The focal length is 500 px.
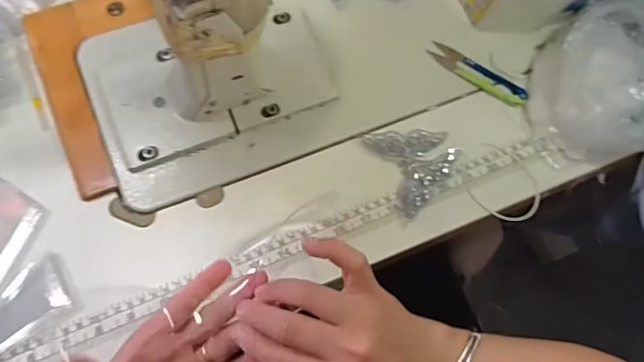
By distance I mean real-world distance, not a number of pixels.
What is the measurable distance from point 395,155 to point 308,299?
0.187 metres

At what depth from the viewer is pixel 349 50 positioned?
0.481 meters

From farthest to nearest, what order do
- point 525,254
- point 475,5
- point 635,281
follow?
point 635,281, point 525,254, point 475,5

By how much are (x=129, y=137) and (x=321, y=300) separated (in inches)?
9.34

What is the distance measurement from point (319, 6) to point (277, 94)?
10.2cm

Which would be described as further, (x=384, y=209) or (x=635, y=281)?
(x=635, y=281)

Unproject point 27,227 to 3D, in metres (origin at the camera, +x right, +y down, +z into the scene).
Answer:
(-0.249, 0.040, 0.419)

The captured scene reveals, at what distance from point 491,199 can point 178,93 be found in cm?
29.4

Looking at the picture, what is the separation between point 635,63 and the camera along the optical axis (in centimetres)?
44.8

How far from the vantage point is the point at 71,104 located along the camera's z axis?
44.6cm

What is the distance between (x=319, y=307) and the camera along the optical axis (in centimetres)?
30.9

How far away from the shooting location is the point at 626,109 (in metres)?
0.434

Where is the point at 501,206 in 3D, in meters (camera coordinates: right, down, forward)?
(0.157, 0.022, 0.436)

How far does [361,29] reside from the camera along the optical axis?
0.491m

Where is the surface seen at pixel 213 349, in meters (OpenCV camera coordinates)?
(-0.075, 0.116, 0.343)

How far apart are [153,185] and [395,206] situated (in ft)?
0.693

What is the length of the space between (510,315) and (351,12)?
2.885ft

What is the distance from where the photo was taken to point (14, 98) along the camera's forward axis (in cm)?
46.3

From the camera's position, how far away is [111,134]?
0.439m

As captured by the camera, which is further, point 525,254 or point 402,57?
point 525,254

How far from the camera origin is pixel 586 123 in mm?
419

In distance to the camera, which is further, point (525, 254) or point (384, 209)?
point (525, 254)

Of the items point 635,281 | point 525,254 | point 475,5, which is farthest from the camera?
point 635,281
